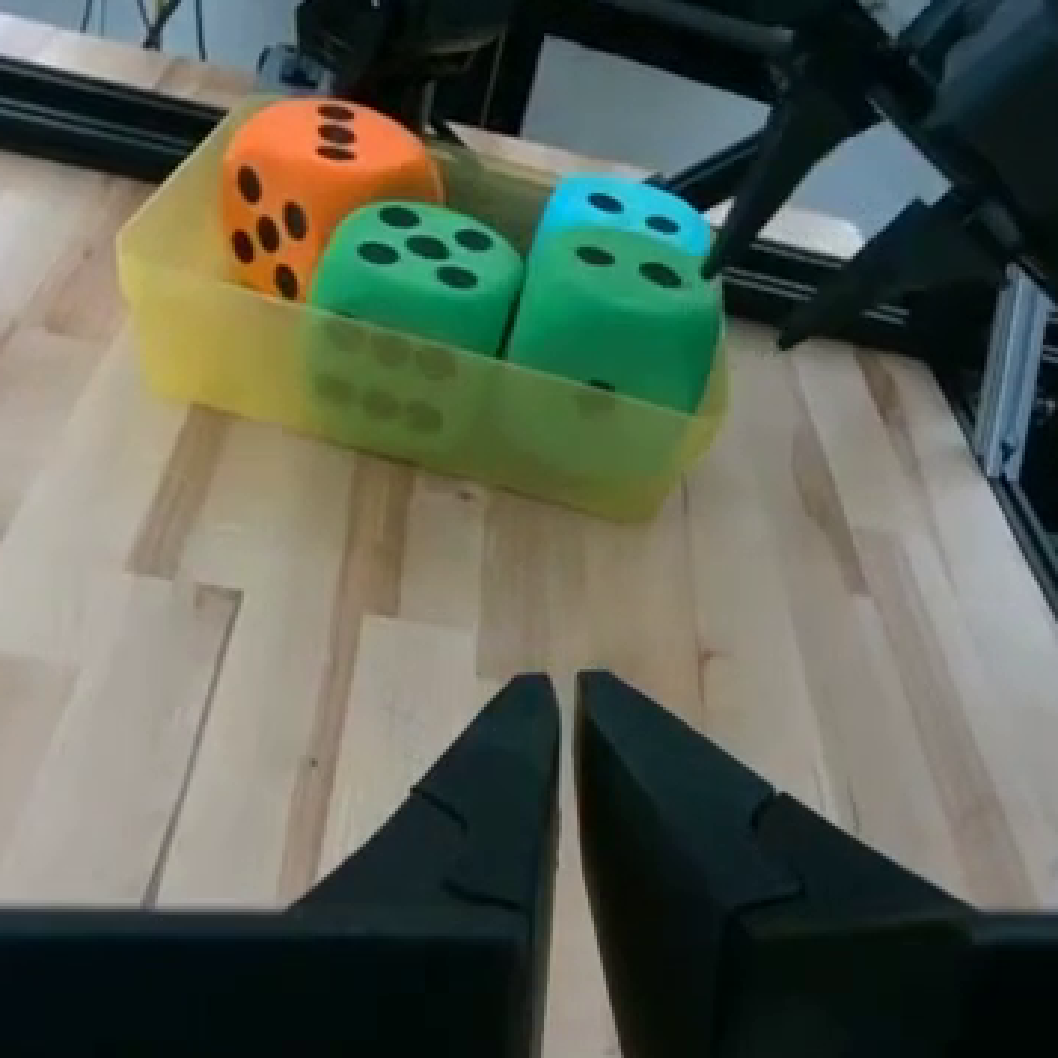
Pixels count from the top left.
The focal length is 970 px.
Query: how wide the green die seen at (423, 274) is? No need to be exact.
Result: 7 centimeters
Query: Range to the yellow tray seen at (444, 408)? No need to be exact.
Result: 39 centimeters
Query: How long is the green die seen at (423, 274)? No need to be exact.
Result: 10 centimeters
